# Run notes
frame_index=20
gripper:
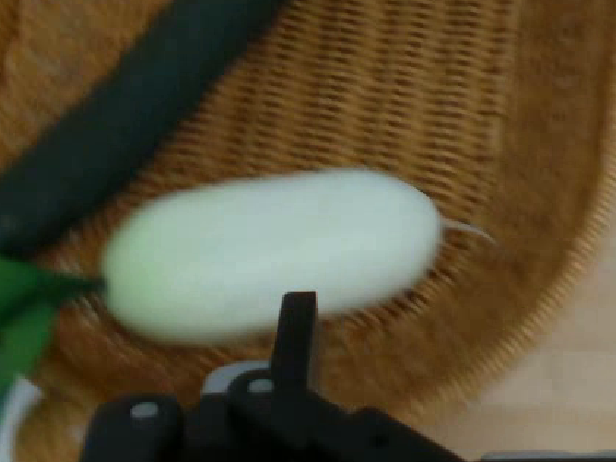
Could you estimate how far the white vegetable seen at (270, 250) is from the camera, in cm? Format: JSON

{"estimate_cm": 33}

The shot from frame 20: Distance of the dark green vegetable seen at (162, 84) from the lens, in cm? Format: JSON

{"estimate_cm": 36}

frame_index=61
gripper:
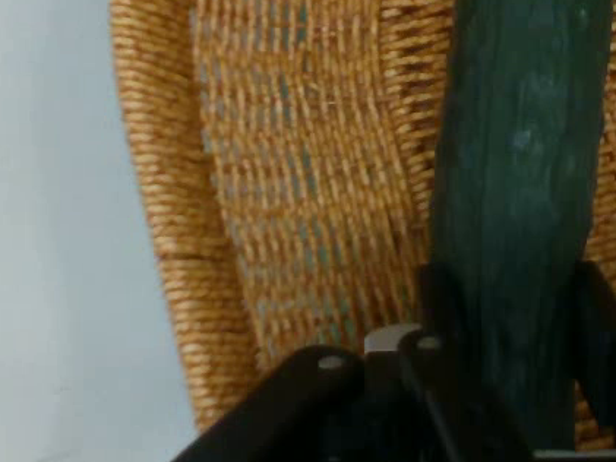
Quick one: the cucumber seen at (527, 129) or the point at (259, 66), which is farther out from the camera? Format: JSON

{"estimate": "point at (259, 66)"}

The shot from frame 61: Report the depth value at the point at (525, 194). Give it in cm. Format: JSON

{"estimate_cm": 18}

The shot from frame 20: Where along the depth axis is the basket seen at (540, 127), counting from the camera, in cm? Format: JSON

{"estimate_cm": 38}

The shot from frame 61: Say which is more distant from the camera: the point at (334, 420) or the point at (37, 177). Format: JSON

{"estimate": "point at (37, 177)"}

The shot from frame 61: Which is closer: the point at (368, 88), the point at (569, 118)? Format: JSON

{"estimate": "point at (569, 118)"}

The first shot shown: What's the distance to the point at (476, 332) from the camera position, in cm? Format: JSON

{"estimate_cm": 33}

